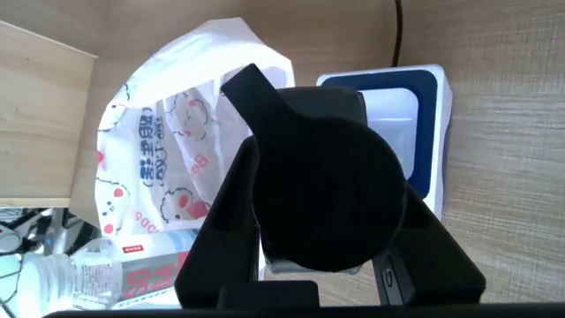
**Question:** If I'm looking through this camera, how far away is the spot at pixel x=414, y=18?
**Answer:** 27.1 cm

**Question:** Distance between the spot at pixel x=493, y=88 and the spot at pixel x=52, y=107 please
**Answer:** 70.7 cm

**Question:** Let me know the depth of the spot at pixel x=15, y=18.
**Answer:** 49.0 cm

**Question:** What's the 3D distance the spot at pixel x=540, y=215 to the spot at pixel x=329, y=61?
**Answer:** 22.4 cm

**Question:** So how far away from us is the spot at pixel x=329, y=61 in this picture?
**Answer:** 31.4 cm

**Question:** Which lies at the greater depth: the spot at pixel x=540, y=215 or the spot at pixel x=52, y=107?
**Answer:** The spot at pixel x=52, y=107

